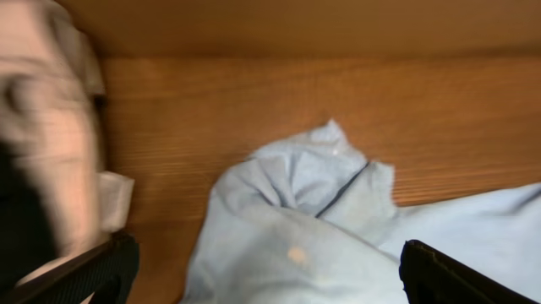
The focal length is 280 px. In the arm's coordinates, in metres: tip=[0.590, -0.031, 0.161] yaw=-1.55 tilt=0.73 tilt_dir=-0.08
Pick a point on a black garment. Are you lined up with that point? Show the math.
Black garment: pixel (27, 240)
Spot straight below the gripper: (253, 235)
Offset right in the picture ≈ -0.127 m
Offset up in the picture ≈ 0.000 m
Picture right, in the arm's axes = (cos(yaw), sin(yaw)) = (cos(-1.55), sin(-1.55)) = (0.021, -1.000)
Picture up, in the arm's axes = (-sin(yaw), cos(yaw)) = (1.000, 0.021)
Move = offset right × picture right + offset up × picture up = -0.127 × (0.021, -1.000) + 0.000 × (1.000, 0.021) = (-0.003, 0.127) m
Target = tip + move = (0.590, -0.031) + (-0.003, 0.127) = (0.587, 0.096) m
Distance to move = √((-0.003)² + 0.127²) = 0.127 m
Lined up (within 0.02 m)? 0.127 ≥ 0.02, so no
